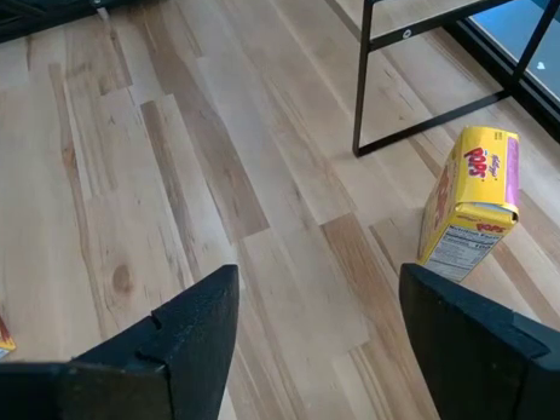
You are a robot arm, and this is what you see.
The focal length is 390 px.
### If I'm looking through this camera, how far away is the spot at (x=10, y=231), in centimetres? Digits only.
43

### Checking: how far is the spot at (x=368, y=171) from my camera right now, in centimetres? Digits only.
42

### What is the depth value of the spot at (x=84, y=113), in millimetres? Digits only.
503

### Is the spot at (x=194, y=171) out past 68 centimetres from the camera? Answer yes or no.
no

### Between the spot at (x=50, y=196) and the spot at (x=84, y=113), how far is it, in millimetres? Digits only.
124

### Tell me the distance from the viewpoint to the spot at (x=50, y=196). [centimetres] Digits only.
44

